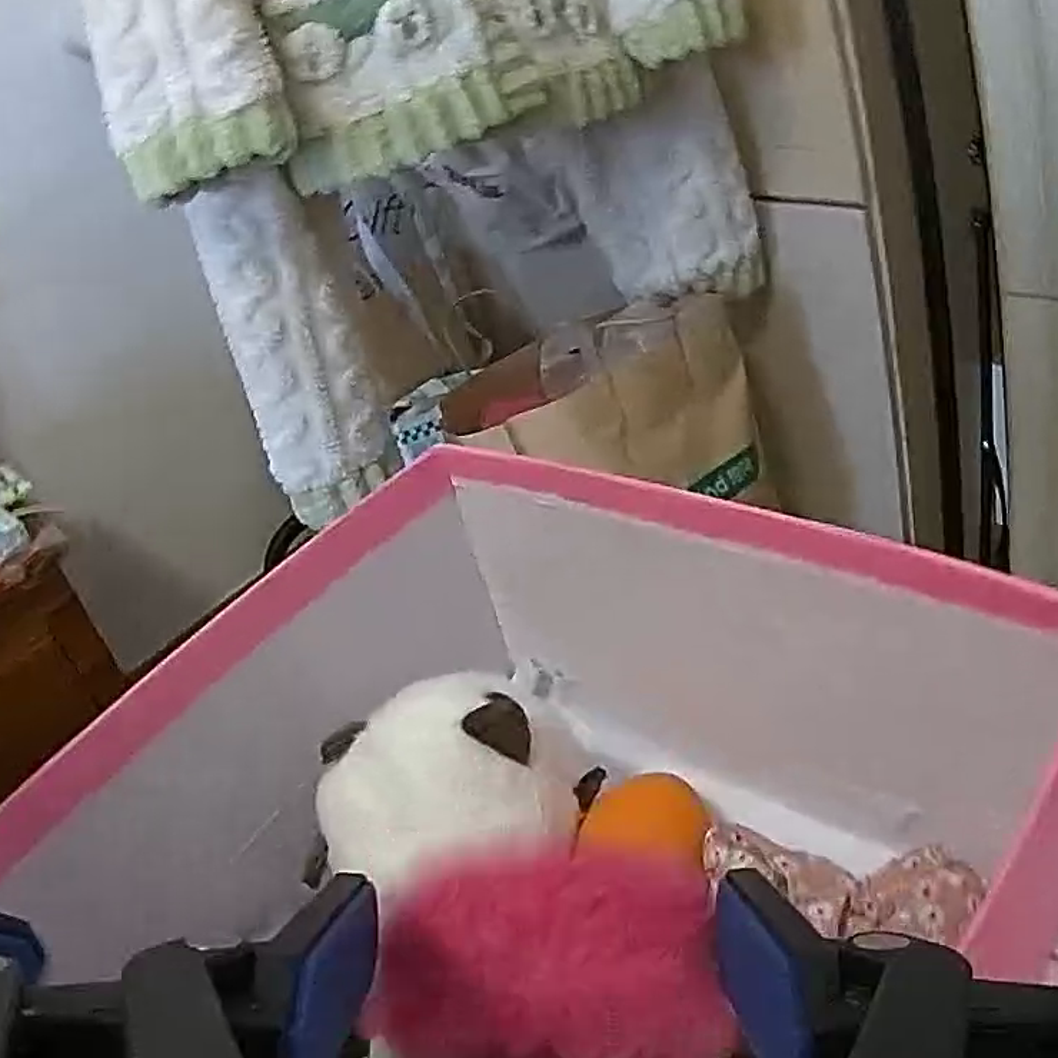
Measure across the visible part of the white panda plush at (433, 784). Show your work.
True size ≈ 7.1 cm
Edges: (321, 827), (570, 733)
Apparent size = √((570 - 321)² + (827 - 733)²) = 266 px
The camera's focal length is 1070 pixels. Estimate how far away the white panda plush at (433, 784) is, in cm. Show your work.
Distance from the camera = focal length · true size / apparent size = 1070 · 7.1 / 266 = 28.6 cm
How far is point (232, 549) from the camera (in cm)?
152.5
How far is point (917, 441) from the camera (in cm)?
119.0
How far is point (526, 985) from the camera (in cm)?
13.4
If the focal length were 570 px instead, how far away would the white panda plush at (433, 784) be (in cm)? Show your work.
Distance from the camera = focal length · true size / apparent size = 570 · 7.1 / 266 = 15.2 cm
